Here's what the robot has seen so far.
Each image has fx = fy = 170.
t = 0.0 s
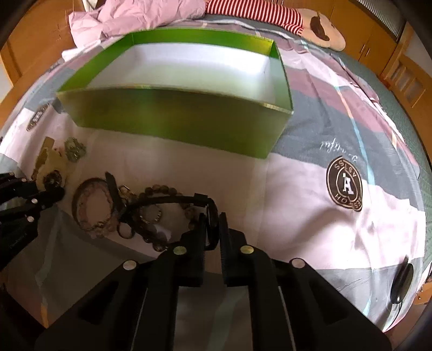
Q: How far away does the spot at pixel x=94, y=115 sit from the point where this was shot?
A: around 15.3 centimeters
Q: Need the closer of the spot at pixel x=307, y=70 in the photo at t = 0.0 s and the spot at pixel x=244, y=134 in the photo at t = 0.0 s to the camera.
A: the spot at pixel x=244, y=134 in the photo at t = 0.0 s
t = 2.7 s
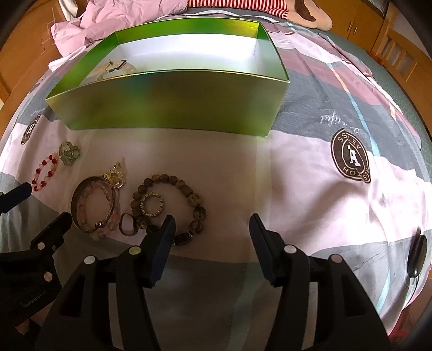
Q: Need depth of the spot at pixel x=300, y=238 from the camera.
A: around 12.2 centimeters
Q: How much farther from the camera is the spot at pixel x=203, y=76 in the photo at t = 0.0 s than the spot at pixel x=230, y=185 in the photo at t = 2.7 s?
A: 9.3 centimeters
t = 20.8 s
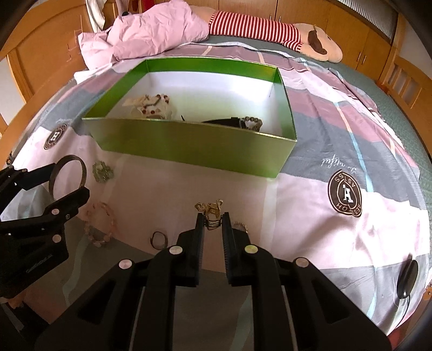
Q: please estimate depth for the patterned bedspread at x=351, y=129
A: around 27.3 centimeters
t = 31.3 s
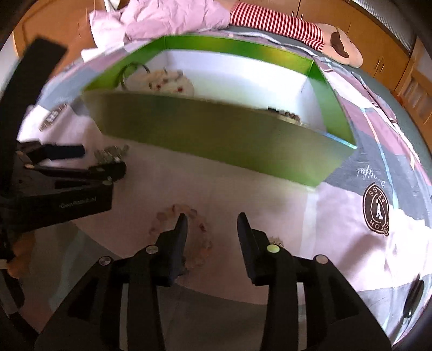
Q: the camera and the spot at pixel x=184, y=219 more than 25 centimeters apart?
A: no
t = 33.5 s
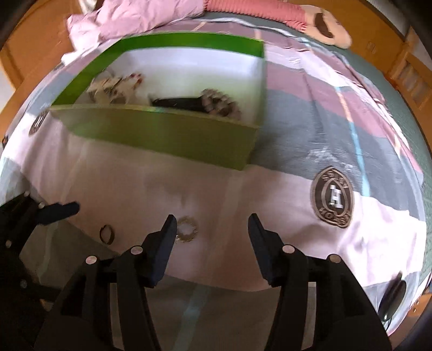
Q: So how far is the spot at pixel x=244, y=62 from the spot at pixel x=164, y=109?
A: around 20.4 centimeters
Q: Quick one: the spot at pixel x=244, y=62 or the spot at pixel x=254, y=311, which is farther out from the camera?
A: the spot at pixel x=244, y=62
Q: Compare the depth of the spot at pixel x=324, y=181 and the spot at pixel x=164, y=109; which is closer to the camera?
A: the spot at pixel x=164, y=109
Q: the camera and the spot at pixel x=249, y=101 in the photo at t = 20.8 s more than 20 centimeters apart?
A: yes
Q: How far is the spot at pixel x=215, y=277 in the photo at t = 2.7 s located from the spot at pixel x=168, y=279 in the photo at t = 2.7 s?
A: around 3.8 centimeters
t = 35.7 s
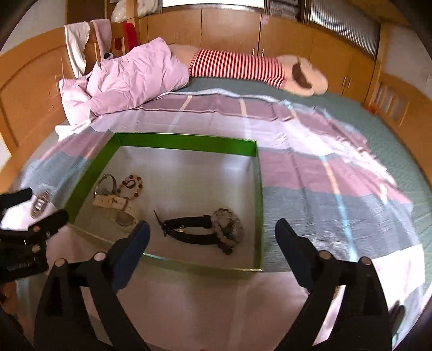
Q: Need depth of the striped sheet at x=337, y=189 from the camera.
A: around 28.8 centimeters
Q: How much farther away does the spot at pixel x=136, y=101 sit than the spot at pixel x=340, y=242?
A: around 30.1 centimeters
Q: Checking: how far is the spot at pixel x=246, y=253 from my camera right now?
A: around 21.0 centimeters
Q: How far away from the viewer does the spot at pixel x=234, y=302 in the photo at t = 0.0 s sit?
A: around 11.2 centimeters
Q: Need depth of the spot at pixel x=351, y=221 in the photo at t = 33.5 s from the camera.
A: around 15.0 centimeters
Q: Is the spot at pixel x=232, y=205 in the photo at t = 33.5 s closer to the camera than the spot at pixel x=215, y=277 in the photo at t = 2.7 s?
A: no
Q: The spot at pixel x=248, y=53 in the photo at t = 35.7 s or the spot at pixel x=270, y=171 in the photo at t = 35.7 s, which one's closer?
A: the spot at pixel x=270, y=171 in the photo at t = 35.7 s
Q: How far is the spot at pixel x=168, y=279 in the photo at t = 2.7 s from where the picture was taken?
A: around 11.1 centimeters
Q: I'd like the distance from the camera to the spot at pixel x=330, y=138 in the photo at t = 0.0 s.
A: around 20.0 centimeters
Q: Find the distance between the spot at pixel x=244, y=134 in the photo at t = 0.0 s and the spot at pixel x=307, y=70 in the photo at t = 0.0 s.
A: around 33.8 centimeters
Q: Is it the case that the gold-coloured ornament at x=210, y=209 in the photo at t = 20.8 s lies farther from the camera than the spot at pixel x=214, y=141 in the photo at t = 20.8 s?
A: no
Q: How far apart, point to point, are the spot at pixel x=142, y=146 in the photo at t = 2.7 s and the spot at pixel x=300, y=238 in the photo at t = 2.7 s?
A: around 17.4 centimeters
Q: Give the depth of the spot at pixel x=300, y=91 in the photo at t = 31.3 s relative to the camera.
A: around 24.4 centimeters
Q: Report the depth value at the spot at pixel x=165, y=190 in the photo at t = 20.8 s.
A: around 19.4 centimeters
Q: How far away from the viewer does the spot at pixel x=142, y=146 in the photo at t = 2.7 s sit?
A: around 15.8 centimeters
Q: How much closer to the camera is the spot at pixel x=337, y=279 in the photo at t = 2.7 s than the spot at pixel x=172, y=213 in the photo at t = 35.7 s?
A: 20.4 centimeters
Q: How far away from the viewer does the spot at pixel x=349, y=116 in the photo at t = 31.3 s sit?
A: around 23.4 centimeters
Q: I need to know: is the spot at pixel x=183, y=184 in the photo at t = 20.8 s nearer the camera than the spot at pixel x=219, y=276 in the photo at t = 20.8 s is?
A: no
